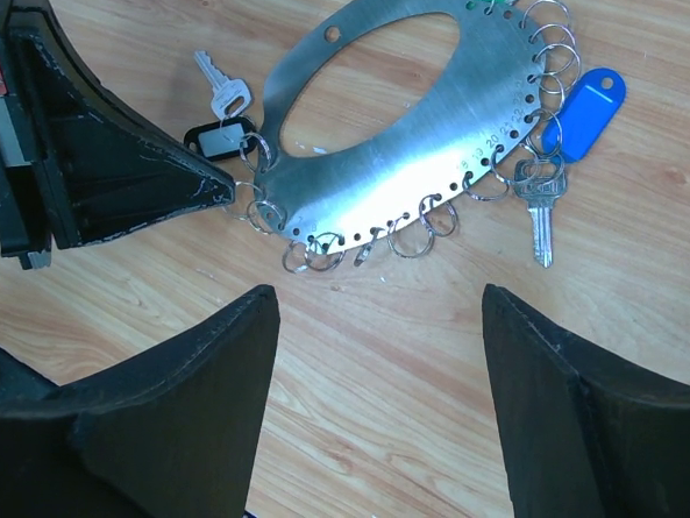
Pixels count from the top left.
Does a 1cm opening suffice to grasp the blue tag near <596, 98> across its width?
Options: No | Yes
No

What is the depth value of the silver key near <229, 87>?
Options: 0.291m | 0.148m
0.291m

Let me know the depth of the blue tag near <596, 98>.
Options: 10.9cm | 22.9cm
22.9cm

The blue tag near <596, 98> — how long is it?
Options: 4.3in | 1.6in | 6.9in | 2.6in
1.6in

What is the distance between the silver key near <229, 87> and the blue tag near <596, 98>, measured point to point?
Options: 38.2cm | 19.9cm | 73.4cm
19.9cm

